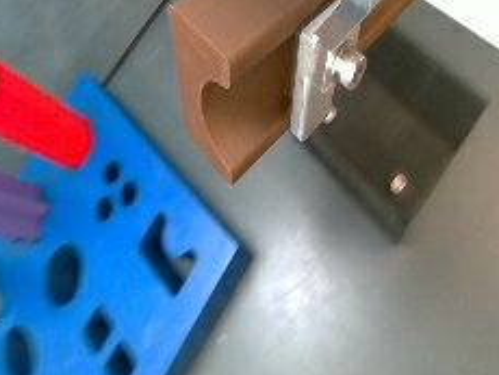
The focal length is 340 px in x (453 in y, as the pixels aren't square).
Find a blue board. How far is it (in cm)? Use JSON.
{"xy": [129, 276], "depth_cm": 29.1}
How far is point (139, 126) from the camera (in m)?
0.373
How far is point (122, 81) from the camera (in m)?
0.407
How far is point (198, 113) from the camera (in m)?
0.122
